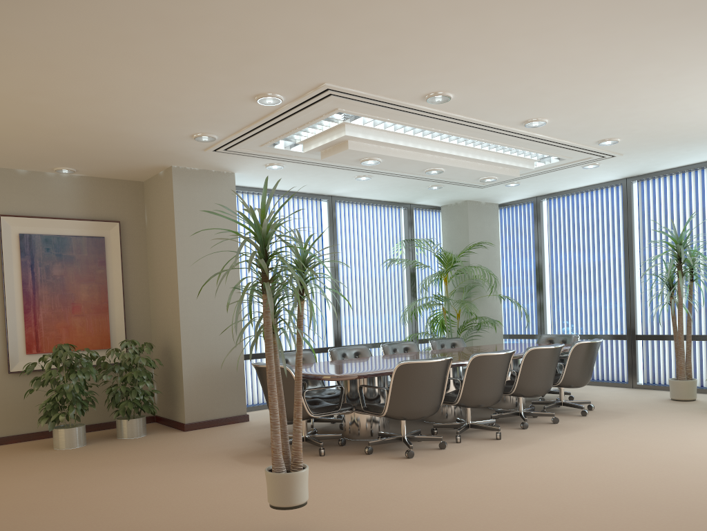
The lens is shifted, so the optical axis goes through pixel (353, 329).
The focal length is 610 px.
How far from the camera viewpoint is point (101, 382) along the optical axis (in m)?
6.86

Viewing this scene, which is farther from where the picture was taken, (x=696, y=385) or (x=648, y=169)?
(x=648, y=169)

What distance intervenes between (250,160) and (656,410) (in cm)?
546

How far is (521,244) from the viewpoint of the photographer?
34.2ft

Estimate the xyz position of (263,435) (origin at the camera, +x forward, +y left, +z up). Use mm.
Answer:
(6559, 971, -1136)

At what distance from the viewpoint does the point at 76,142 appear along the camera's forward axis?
587 cm

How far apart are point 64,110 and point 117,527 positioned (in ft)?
11.0

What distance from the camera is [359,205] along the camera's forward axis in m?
9.60

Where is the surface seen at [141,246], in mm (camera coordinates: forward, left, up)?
(7645, 2666, 1052)

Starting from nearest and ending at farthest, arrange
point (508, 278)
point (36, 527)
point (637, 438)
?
point (36, 527) → point (637, 438) → point (508, 278)

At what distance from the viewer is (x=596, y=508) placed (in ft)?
12.5

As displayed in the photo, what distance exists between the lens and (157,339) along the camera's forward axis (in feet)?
24.9

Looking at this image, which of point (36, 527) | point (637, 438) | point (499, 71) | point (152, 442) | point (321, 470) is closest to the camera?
point (36, 527)

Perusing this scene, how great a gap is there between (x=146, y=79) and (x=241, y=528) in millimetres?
3221

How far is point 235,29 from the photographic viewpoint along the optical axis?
12.2ft

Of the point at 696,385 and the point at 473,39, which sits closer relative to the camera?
the point at 473,39

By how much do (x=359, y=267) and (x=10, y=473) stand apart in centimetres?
574

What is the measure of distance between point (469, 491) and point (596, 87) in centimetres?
342

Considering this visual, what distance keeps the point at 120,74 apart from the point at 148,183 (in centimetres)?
335

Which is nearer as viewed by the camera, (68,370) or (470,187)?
(68,370)

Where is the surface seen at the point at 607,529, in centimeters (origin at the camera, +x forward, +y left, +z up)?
(344, -144, -113)

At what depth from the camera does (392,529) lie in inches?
142

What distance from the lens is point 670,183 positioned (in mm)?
8436
